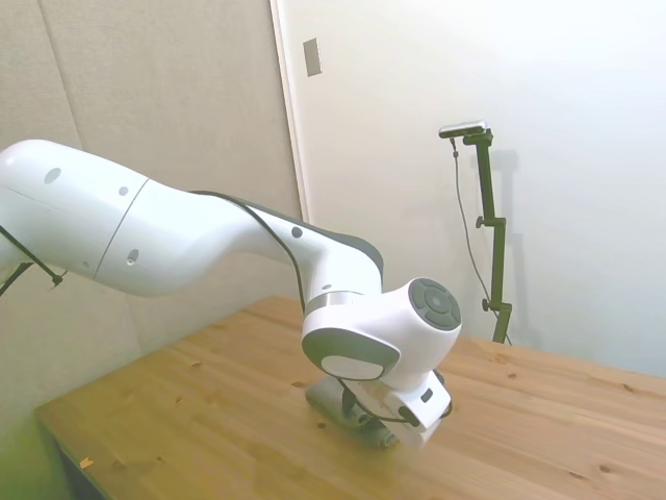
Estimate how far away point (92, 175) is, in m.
0.344
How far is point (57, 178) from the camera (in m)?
0.330
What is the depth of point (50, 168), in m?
0.331
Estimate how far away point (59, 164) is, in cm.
33.6
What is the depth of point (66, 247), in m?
0.338
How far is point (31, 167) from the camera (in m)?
0.326
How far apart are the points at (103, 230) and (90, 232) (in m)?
0.010
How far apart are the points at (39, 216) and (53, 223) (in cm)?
1.1
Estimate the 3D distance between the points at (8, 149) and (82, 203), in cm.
7.4
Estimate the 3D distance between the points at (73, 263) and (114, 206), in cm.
6.1
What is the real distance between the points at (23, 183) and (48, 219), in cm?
3.2
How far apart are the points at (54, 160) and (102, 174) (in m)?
0.035
